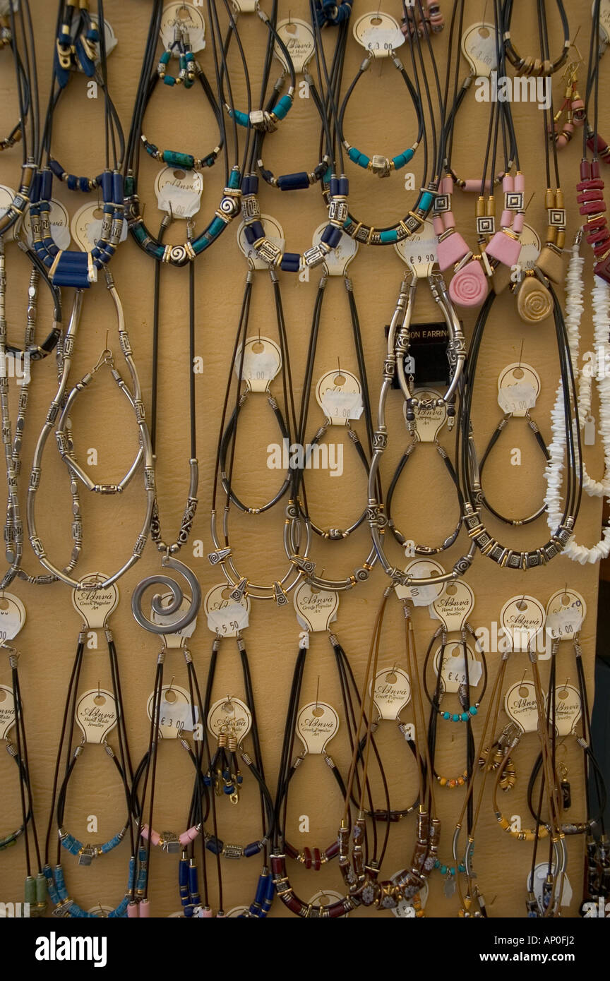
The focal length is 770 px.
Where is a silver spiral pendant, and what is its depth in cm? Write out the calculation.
Position in the image: (173, 603)
Edge pixels: (146, 629), (188, 568)
Span in pixels = sqrt((188 - 146)^2 + (629 - 568)^2) = 74 px
Physical span: about 5.1 cm
Distance = focal length * physical span / span in pixels = 770 * 5.1 / 74 = 53.1 cm
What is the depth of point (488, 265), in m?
0.517
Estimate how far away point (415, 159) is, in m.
0.532
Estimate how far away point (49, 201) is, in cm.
50.6
